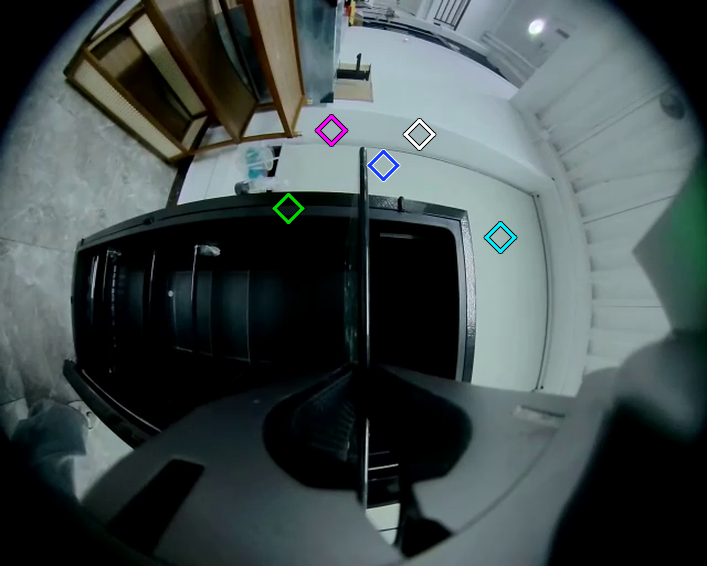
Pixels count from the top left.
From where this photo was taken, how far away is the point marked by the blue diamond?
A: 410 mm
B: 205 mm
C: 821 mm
C: 821 mm
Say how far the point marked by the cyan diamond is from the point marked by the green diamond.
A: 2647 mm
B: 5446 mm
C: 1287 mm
C: 1287 mm
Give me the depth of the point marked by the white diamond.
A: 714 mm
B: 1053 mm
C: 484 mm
A: 714 mm
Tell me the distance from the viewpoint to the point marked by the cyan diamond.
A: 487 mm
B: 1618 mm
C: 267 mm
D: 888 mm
D: 888 mm
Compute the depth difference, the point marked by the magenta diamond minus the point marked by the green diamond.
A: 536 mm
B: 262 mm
A: 536 mm
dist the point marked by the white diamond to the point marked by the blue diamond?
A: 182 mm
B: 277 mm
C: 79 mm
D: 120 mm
B: 277 mm
